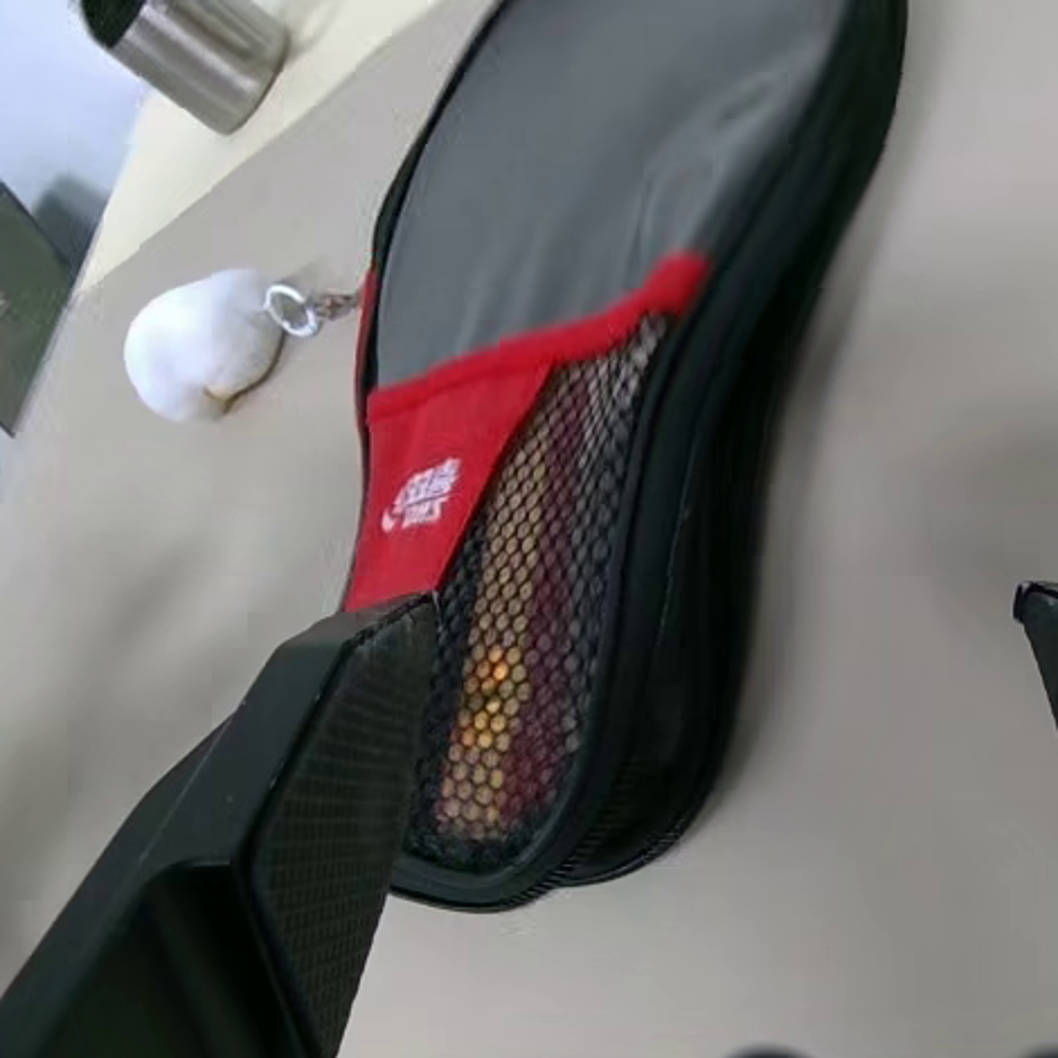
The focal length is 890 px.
How wide must the gripper open to fit around the white pompom? Give it in millimetres. 52
Give me the range from the camera to the white pompom. Give it in millimetres. 349
